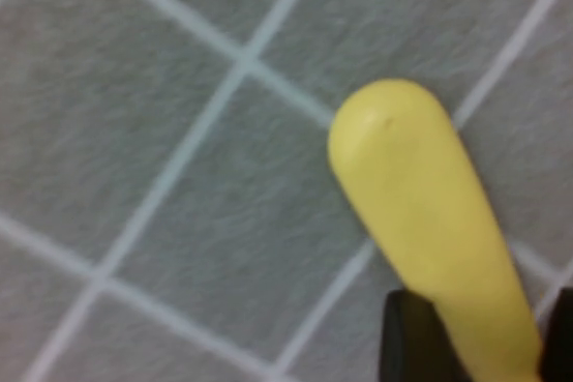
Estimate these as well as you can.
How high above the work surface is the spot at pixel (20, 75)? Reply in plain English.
It's 0.0 centimeters up.

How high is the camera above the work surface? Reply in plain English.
The camera is at 10.9 centimeters.

